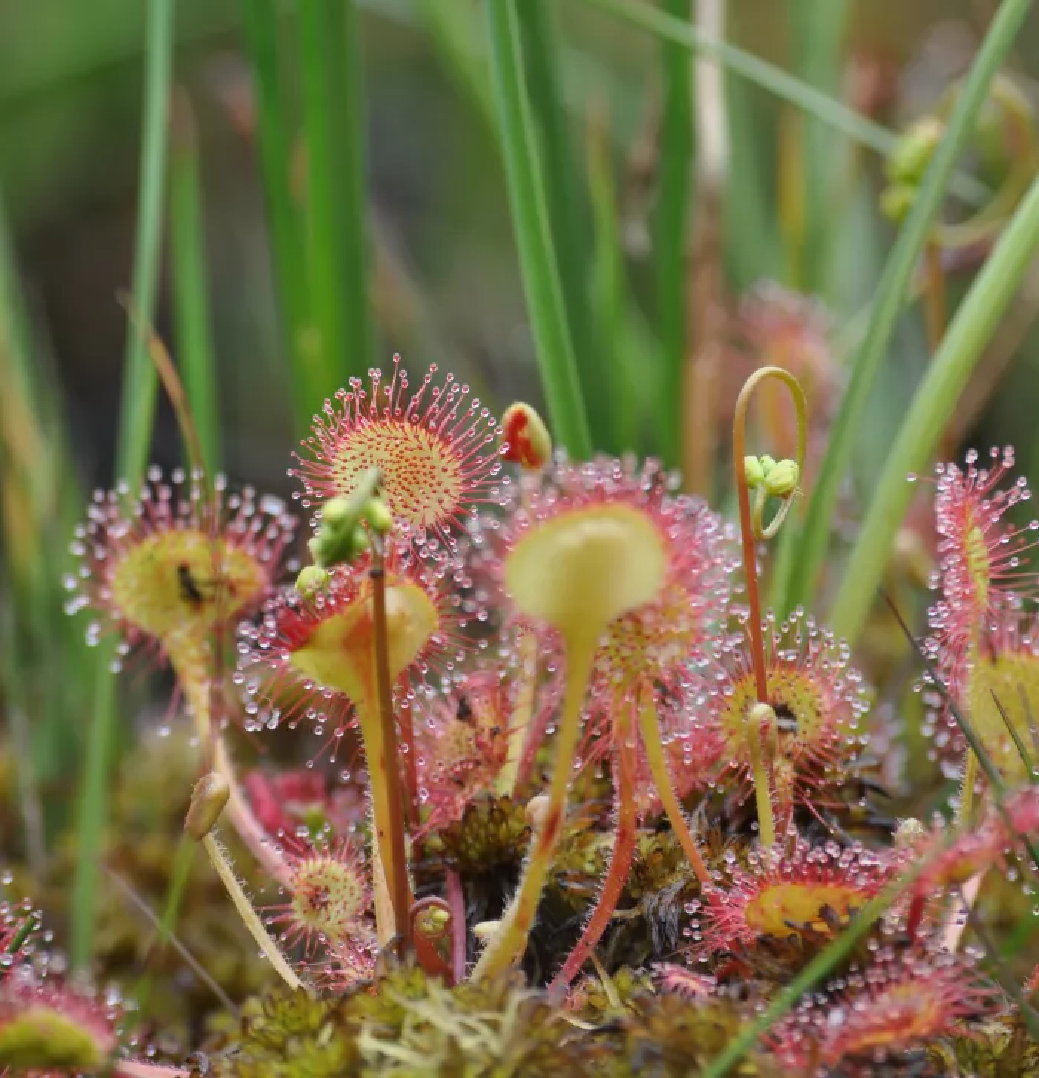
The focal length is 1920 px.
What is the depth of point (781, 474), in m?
0.119
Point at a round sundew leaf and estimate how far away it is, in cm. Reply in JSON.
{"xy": [587, 567], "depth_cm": 10.3}
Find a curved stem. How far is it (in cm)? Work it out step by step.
Location: (549, 826)
Opposite edges: (499, 971), (594, 633)
Apparent size = √((594 − 499)² + (971 − 633)²) = 351 px
Physical size ≈ 2.0 cm
Depth = focal length × physical size / apparent size = 1920 × 2.0 / 351 = 10.9 cm
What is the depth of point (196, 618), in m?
0.134
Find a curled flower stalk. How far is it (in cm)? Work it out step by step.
Location: (759, 532)
Opposite edges: (763, 839), (768, 367)
Apparent size = √((768 − 763)² + (839 − 367)²) = 472 px
Physical size ≈ 2.9 cm
Depth = focal length × physical size / apparent size = 1920 × 2.9 / 472 = 11.8 cm
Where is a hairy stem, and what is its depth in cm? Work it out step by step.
Location: (389, 766)
Opposite edges: (377, 544), (404, 951)
Apparent size = √((404 − 377)² + (951 − 544)²) = 408 px
Physical size ≈ 2.4 cm
Depth = focal length × physical size / apparent size = 1920 × 2.4 / 408 = 11.3 cm
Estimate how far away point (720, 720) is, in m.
0.125
